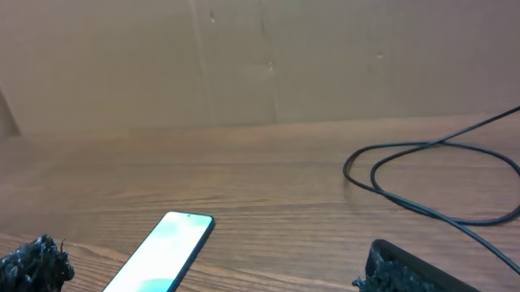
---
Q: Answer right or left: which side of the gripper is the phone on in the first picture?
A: left
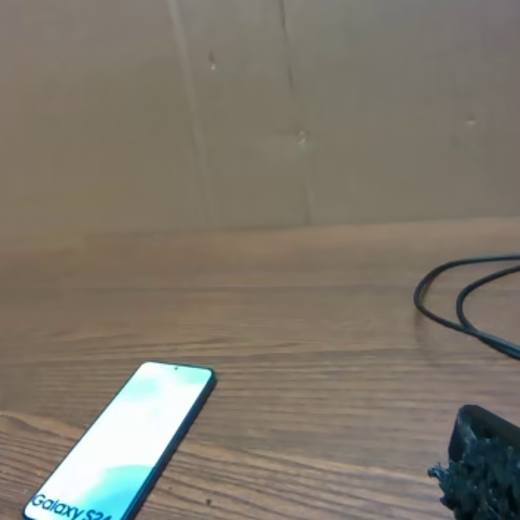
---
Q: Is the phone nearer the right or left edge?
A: left
